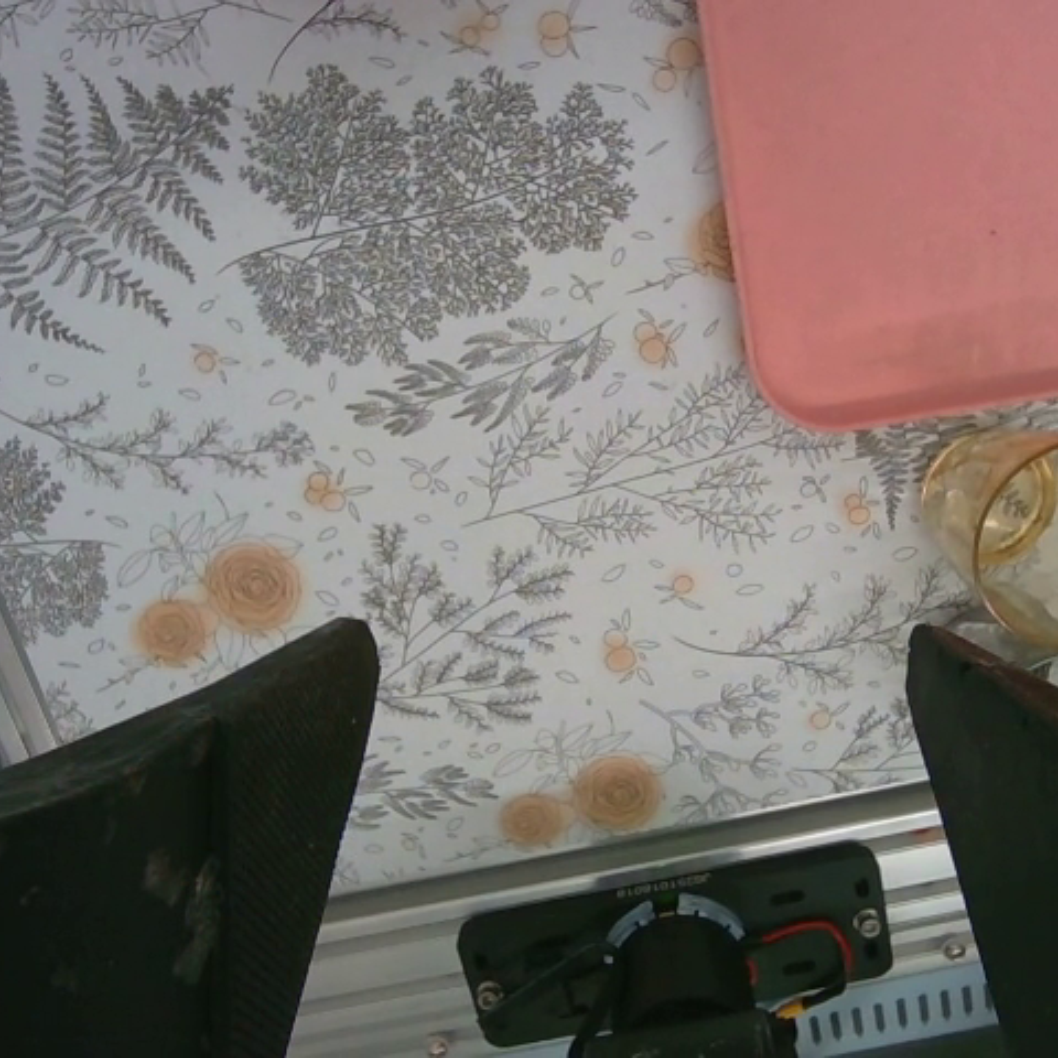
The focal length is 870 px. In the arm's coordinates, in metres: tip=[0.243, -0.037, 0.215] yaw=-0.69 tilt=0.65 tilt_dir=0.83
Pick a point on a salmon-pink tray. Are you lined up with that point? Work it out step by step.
Salmon-pink tray: at (999, 199)
Where the gripper would land if it went straight down: (624, 466)
Offset right in the image ~ 0.143 m
Offset up in the image ~ 0.102 m
Image right, in the arm's axes = (cos(yaw), sin(yaw)) = (cos(-0.69), sin(-0.69)) = (0.771, -0.637)
Image up, in the arm's axes = (-sin(yaw), cos(yaw)) = (0.637, 0.771)
Move = offset right * image right + offset up * image up = 0.143 * (0.771, -0.637) + 0.102 * (0.637, 0.771) = (0.175, -0.012) m
Target = tip + move = (0.243, -0.037) + (0.175, -0.012) = (0.418, -0.049) m
Length of the move = sqrt(0.175**2 + (-0.012)**2) = 0.175 m
Lined up (within 0.02 m)? 0.175 >= 0.02, so no
